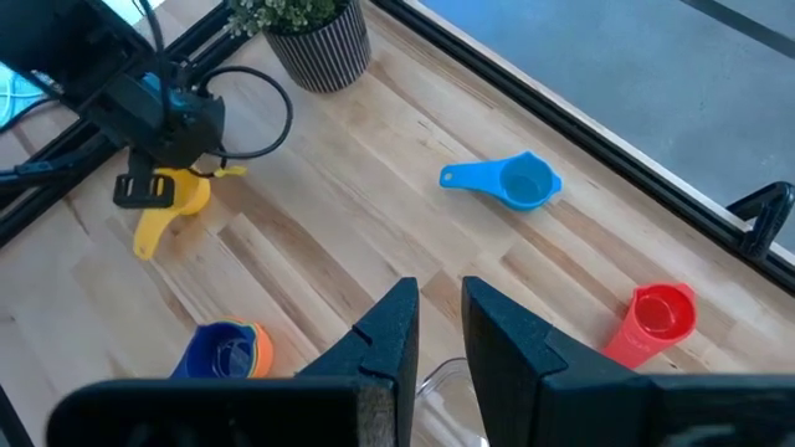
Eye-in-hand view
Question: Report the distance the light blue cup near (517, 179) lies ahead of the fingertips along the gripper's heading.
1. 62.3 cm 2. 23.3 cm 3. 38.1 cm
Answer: 3

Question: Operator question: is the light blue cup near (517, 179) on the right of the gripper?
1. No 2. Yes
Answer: 2

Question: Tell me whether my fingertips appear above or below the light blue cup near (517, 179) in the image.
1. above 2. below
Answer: 2

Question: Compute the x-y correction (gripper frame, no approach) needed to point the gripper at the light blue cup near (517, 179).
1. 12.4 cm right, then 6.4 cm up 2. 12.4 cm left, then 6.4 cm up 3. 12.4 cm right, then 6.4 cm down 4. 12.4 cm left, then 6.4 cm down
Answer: 3

